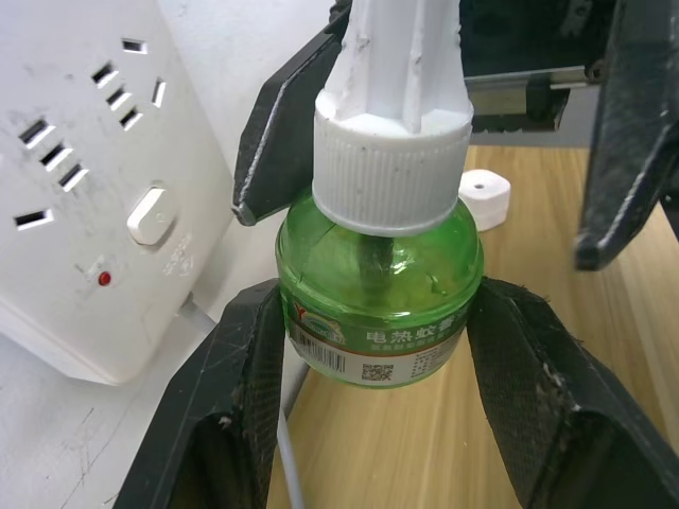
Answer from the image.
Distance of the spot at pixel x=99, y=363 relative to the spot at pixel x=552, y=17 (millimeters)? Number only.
146
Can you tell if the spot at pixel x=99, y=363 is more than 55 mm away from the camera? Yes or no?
Yes
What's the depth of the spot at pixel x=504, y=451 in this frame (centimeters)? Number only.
7.5
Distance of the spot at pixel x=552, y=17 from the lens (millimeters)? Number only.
95
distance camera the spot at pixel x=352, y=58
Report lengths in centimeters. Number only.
5.8
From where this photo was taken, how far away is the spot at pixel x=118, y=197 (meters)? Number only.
0.117
